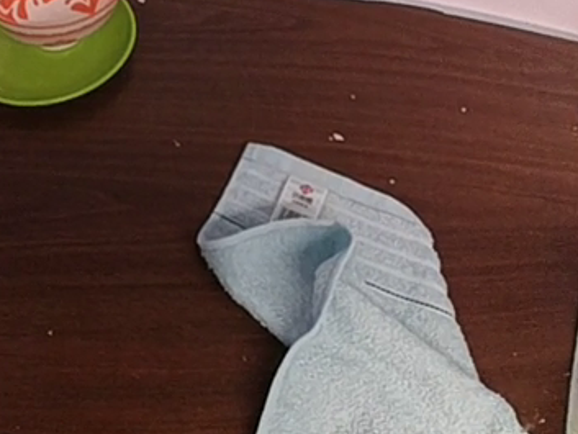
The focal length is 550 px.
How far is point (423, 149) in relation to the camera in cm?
45.2

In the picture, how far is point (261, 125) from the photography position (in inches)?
16.59

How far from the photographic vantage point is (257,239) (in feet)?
1.141

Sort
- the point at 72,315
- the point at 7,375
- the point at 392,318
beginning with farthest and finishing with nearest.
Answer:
the point at 392,318 > the point at 72,315 > the point at 7,375

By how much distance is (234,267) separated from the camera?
13.47 inches

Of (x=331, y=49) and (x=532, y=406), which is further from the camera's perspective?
(x=331, y=49)

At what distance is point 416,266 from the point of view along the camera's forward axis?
15.43 inches

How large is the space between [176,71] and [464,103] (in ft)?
0.866

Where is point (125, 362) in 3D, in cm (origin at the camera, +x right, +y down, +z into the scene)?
(-9.8, 8.9, 31.6)

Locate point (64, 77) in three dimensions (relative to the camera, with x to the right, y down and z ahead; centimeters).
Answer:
(-17.3, -10.7, 39.1)

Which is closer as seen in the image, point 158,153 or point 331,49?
point 158,153

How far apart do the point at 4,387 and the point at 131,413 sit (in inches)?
3.12

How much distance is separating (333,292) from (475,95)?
285 mm

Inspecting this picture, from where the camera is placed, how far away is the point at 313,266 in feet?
1.141

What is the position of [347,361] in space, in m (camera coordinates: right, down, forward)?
(0.037, 0.089, 0.332)

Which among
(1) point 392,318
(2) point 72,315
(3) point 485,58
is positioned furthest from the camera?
(3) point 485,58

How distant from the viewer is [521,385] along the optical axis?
37.5 cm

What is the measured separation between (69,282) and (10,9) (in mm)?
229

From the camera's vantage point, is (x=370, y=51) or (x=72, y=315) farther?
(x=370, y=51)

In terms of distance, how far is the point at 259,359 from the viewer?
13.34 inches

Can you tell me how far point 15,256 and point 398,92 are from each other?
1.119 feet

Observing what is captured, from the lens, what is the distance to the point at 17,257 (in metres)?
0.325

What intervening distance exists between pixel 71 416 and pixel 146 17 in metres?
0.329
